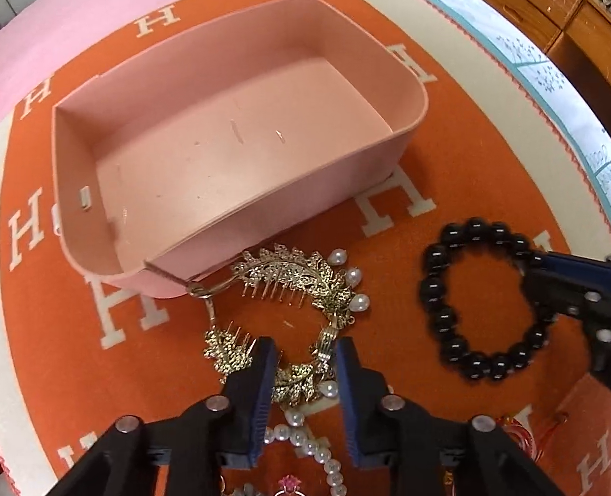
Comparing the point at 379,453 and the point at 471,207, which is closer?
the point at 379,453

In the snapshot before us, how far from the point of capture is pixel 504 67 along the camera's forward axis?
0.657 ft

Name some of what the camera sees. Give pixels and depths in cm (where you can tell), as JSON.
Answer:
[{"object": "pearl necklace", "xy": [314, 490]}, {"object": "pink-stone ring", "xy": [290, 495]}, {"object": "empty pink box", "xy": [235, 149], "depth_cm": 16.0}]

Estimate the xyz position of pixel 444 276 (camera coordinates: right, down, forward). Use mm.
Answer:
(71, 14, 143)

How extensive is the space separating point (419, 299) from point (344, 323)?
0.040 meters

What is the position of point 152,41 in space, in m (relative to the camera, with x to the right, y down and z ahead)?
(-0.137, -0.188, 0.201)

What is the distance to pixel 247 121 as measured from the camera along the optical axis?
0.166 meters

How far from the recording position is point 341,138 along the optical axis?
16.3 centimetres

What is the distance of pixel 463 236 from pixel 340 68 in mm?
130

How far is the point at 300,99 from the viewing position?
17.1 centimetres

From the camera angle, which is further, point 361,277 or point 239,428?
point 361,277

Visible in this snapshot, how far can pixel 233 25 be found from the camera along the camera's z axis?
145mm

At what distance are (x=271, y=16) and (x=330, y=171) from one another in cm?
12.7

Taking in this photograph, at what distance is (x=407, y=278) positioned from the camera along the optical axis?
143mm

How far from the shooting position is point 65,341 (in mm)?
130

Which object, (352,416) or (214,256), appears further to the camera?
(214,256)

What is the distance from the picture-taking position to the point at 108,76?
0.422ft

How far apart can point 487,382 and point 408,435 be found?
0.100 meters
